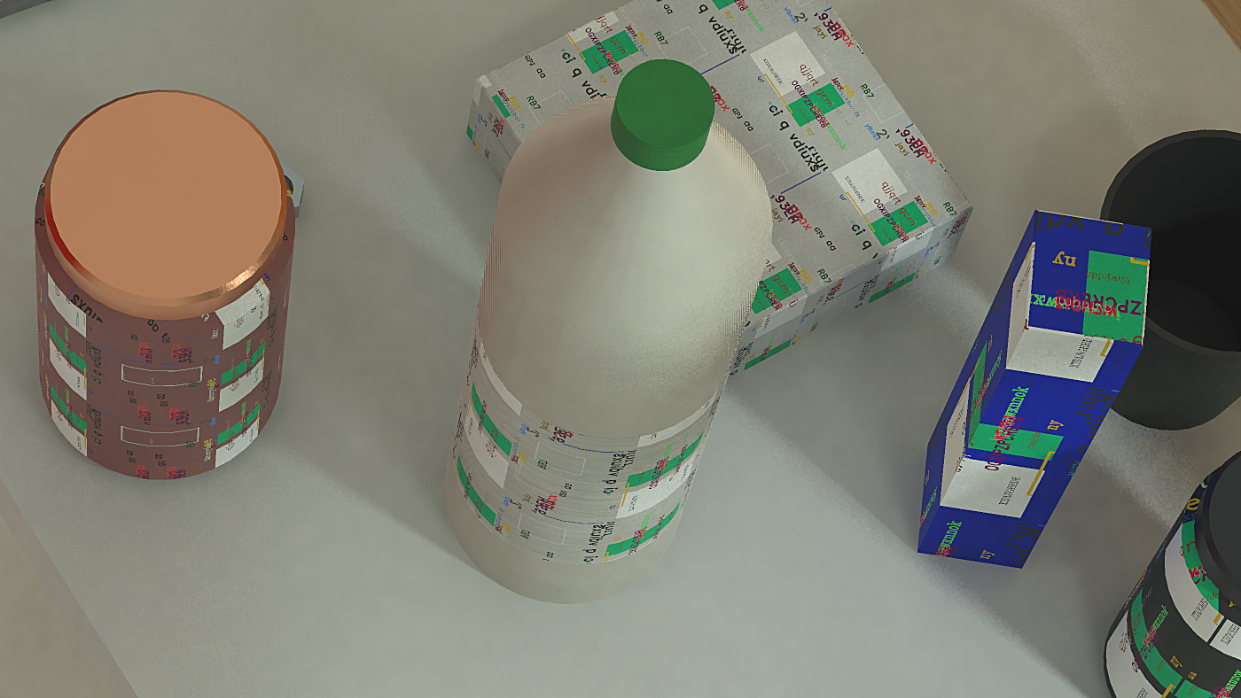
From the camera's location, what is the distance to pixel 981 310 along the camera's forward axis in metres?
1.60

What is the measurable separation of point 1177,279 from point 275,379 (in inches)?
13.82

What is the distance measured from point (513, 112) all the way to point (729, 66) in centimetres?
8.4

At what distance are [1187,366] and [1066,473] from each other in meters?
0.07

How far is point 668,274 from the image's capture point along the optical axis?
4.291ft

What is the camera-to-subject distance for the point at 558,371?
1356mm

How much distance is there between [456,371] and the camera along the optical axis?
5.139 feet

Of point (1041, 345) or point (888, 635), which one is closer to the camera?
point (1041, 345)

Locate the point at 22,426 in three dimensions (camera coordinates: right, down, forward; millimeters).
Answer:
(-218, 28, 1538)

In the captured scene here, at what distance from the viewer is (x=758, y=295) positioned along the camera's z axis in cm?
154.2

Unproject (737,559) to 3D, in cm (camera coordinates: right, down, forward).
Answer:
(4.3, 7.7, 154.8)

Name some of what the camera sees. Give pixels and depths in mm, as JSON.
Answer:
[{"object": "jar", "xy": [162, 283], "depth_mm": 1402}, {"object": "cup", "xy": [1185, 277], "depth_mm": 1607}]

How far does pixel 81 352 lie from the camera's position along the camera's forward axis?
57.02 inches

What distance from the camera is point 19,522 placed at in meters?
1.53

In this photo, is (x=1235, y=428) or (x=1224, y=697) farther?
(x=1235, y=428)

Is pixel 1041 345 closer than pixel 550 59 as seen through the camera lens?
Yes

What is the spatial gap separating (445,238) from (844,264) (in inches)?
6.03

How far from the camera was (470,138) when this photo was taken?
160.6 cm
